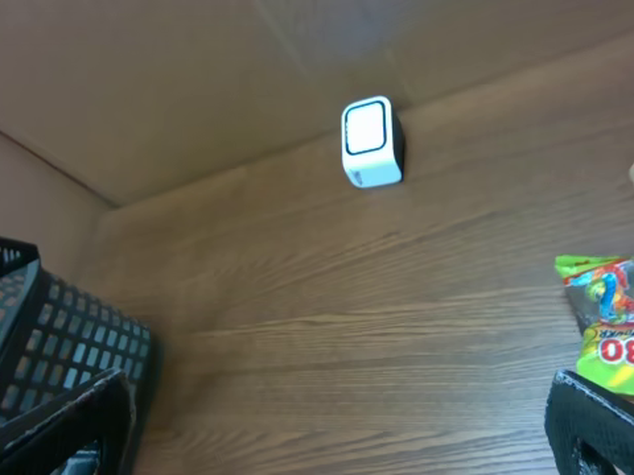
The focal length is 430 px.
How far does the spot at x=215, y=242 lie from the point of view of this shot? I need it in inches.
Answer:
Approx. 34.7 in
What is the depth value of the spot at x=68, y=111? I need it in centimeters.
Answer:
Approx. 89.4 cm
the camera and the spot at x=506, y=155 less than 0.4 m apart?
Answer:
No
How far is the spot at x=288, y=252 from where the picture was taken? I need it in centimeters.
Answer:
Approx. 76.1 cm
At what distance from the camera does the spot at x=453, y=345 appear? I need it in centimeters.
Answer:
Approx. 53.4 cm
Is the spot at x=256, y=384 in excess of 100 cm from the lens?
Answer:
No
